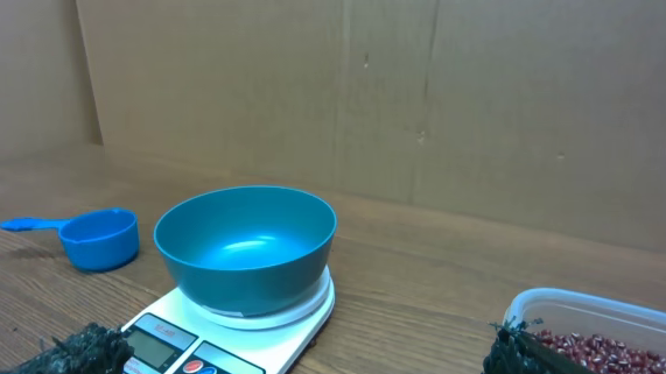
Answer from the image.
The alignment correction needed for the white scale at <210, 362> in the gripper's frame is 81 mm left and 171 mm down.
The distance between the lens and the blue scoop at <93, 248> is 436 mm.
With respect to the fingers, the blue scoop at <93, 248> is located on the left.
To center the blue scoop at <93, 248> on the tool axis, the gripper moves 251 mm left and 153 mm down.
